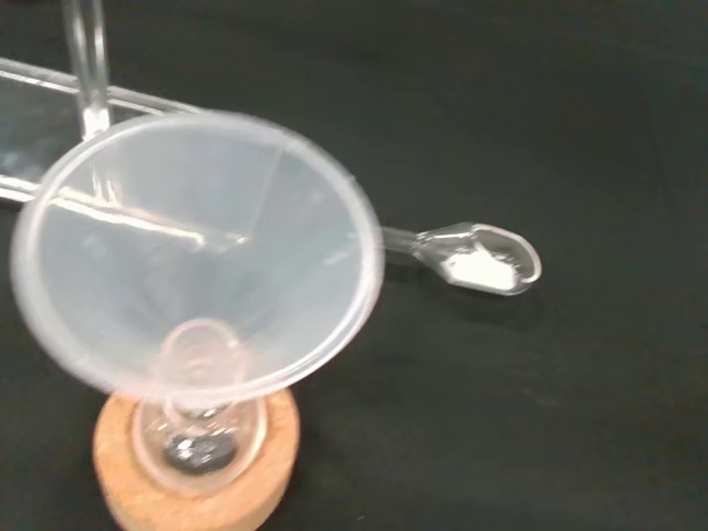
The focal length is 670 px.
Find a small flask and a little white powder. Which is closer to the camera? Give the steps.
Small flask: pixel (199, 443), depth ≈ 25.7 cm
Little white powder: pixel (489, 269), depth ≈ 38.3 cm
Depths: 25.7 < 38.3
Closer: small flask
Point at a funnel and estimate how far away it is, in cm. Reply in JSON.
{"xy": [199, 243], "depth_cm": 21.8}
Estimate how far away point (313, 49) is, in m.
0.494
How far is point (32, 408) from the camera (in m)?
0.295
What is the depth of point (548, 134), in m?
0.485
